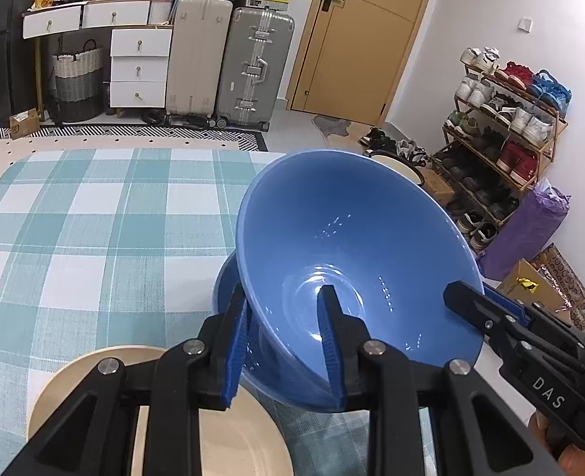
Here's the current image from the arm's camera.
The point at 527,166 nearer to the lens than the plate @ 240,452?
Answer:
No
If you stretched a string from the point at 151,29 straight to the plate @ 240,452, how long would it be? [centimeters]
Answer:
Looks like 189.9 centimetres.
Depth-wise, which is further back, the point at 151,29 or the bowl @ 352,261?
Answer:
The point at 151,29 is the farther one.
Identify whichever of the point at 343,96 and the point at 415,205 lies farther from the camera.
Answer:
The point at 343,96 is further.
